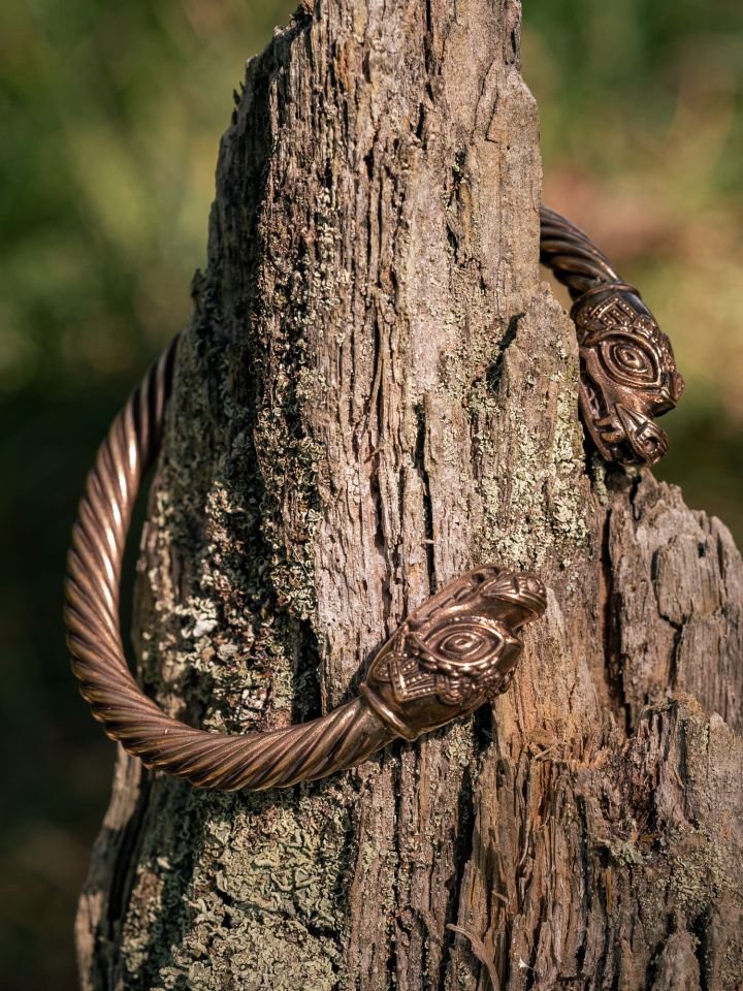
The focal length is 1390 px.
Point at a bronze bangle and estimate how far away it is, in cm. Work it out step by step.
Pixel: (428, 641)
Edge pixels: (106, 732), (672, 369)
Size in the image = sqrt((672 - 106)^2 + (732 - 369)^2) = 672 px
True size ≈ 7.2 cm
Distance = focal length * true size / size in the image = 1390 * 7.2 / 672 = 14.9 cm
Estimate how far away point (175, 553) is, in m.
0.17
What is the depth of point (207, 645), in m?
0.16
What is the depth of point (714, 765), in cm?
15.1
